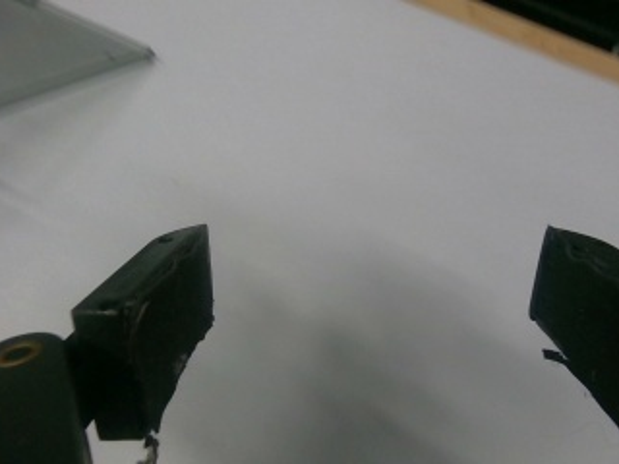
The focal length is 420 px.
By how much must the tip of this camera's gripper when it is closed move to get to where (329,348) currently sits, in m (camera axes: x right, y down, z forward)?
(-0.007, 0.038, 0.046)

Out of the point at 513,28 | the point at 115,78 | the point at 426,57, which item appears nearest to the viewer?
the point at 115,78

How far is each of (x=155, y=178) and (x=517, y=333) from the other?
0.168 m

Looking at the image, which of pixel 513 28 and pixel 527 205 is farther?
pixel 513 28

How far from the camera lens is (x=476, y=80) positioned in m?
0.256

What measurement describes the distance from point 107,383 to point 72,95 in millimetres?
190

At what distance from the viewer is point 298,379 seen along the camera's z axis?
151mm

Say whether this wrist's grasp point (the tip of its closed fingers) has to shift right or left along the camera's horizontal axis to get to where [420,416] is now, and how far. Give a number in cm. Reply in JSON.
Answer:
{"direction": "right", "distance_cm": 2.5}

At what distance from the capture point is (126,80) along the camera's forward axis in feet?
0.725

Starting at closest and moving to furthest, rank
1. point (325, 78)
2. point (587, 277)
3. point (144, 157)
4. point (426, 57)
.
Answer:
point (587, 277)
point (144, 157)
point (325, 78)
point (426, 57)

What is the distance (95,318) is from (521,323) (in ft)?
0.532

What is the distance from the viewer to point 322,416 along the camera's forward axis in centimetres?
14.5

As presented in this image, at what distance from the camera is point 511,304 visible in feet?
0.573

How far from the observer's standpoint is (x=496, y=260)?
0.186 metres

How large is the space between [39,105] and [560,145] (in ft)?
0.898

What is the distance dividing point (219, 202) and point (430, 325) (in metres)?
0.104

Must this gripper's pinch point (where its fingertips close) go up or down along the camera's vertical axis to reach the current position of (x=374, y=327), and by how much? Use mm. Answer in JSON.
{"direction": "down", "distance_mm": 31}

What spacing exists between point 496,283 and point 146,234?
150mm

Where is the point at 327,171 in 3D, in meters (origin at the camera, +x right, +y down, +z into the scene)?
(0.009, -0.030, 0.204)

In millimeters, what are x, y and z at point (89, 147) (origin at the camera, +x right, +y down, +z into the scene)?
(-100, -38, 196)

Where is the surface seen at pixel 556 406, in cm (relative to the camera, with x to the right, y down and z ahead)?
(9.3, 6.6, 15.3)

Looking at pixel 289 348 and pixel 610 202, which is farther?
pixel 610 202

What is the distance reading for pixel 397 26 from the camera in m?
0.277

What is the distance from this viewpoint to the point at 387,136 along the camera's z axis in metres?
0.222

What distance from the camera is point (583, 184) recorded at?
0.716ft

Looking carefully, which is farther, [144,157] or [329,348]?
[144,157]

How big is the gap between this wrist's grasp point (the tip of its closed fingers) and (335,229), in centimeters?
7.5
